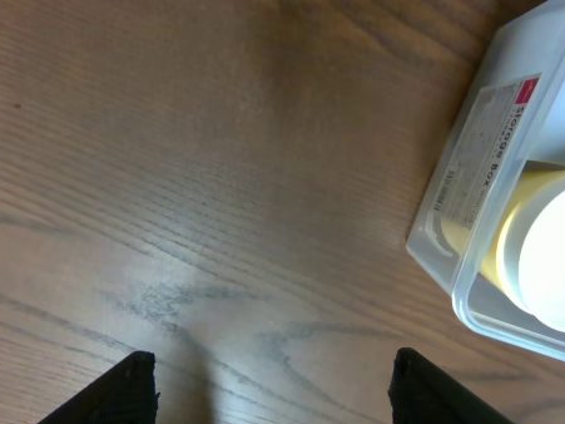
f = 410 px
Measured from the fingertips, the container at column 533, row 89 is 18.7 centimetres away.
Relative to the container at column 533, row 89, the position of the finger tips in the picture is lower.
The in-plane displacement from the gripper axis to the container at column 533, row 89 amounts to 12.7 centimetres right and 4.6 centimetres up.
